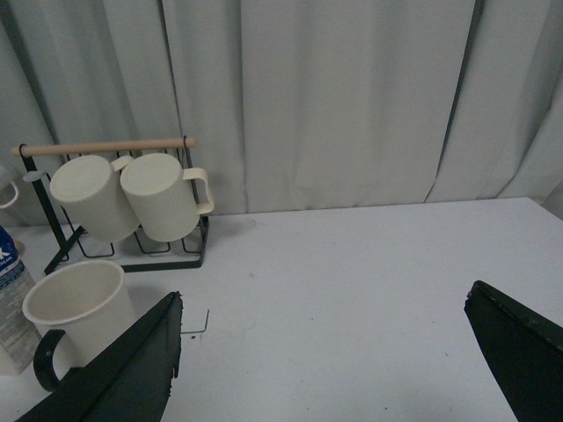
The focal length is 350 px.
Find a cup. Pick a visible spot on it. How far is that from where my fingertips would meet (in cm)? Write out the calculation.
Where the fingertips would meet: at (309, 294), depth ≈ 10.0 cm
Cup: at (157, 188), depth ≈ 41.9 cm
Ahead = object depth − fingertip depth = 41.9 − 10.0 = 31.9 cm
Right of the fingertips ≈ -15.7 cm
Down from the fingertips ≈ -5.5 cm
Total distance = √(ahead² + right² + down²) = √(31.9² + (-15.7)² + (-5.5)²) = 36.0 cm
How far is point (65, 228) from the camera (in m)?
0.590
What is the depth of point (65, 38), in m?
0.447
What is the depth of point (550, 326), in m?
0.077
